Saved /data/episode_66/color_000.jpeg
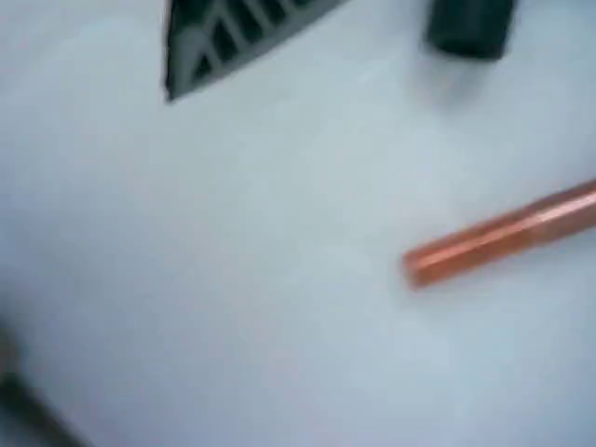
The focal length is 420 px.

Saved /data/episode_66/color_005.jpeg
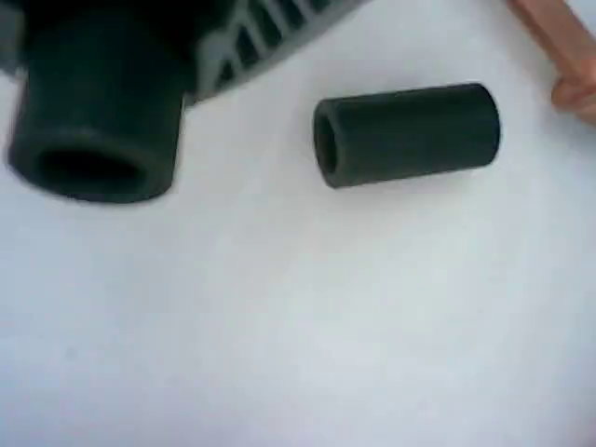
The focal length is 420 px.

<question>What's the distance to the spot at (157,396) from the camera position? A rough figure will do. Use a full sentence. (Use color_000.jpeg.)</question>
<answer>Relative to the camera, the spot at (157,396) sits at a depth of 8 inches.</answer>
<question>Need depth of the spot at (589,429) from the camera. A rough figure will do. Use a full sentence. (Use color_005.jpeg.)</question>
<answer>The spot at (589,429) appears at a camera distance of 6 inches.</answer>
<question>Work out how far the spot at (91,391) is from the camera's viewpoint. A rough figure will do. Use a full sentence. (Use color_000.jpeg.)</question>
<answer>The spot at (91,391) appears at a camera distance of 8 inches.</answer>
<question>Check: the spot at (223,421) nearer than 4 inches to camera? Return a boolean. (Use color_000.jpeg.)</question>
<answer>False</answer>
